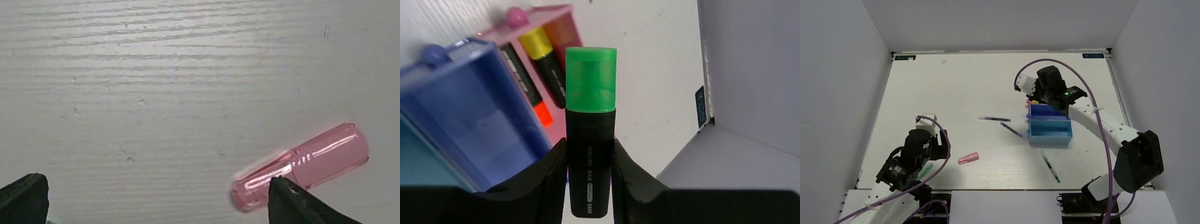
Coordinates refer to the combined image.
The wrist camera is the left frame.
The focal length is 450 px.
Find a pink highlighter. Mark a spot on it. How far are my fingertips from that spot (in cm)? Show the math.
Where the fingertips would meet: at (155, 185), depth ≈ 14.9 cm
Pink highlighter: at (301, 165), depth ≈ 26.2 cm
Forward = object depth - fingertip depth = 26.2 - 14.9 = 11.3 cm
Right of the fingertips ≈ 8.1 cm
Down from the fingertips ≈ 0.1 cm
Straight-line distance = √(forward² + right² + down²) = √(11.3² + 8.1² + 0.1²) = 13.9 cm
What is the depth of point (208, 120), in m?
0.267
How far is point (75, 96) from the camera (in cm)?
25.9
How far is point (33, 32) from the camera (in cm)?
25.7
